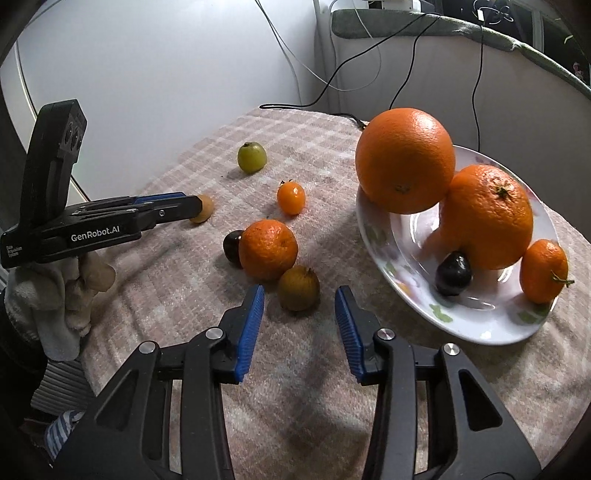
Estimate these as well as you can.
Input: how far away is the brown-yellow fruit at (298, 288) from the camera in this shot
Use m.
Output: Somewhere near 0.127 meters.
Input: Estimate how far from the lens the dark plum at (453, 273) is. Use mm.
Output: Roughly 101 millimeters from the viewpoint.
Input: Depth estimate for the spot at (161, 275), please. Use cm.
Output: Around 17.1 centimeters.
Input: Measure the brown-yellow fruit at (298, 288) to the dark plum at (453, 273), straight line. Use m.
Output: About 0.089 meters, straight-line.
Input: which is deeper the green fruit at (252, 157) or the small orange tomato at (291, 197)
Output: The green fruit sits farther back.
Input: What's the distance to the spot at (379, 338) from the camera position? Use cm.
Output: The spot at (379, 338) sits about 7.3 centimeters away.
